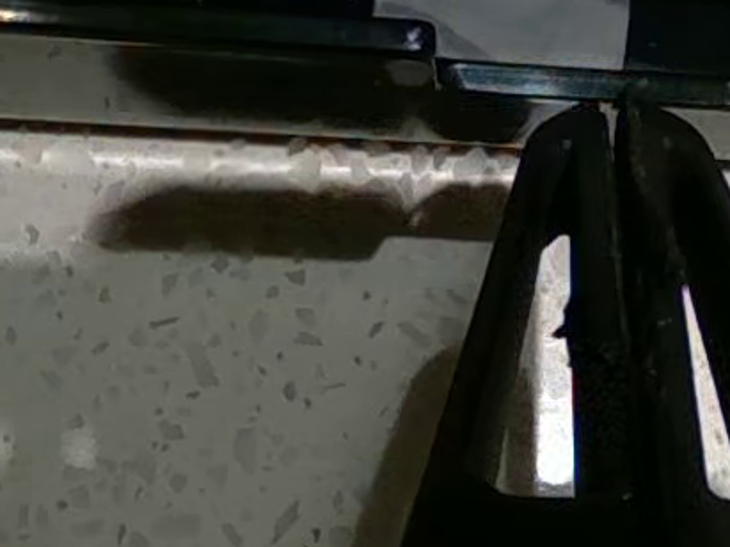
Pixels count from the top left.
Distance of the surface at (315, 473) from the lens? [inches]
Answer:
Approx. 7 inches
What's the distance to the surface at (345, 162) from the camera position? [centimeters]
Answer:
Approx. 18 centimeters
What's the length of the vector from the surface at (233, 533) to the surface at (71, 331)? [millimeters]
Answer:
Approx. 38 millimeters
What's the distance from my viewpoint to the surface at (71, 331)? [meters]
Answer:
Approx. 0.18 meters
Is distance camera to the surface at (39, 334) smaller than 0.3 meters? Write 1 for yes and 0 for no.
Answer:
1
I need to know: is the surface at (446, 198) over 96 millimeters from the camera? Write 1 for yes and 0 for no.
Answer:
1
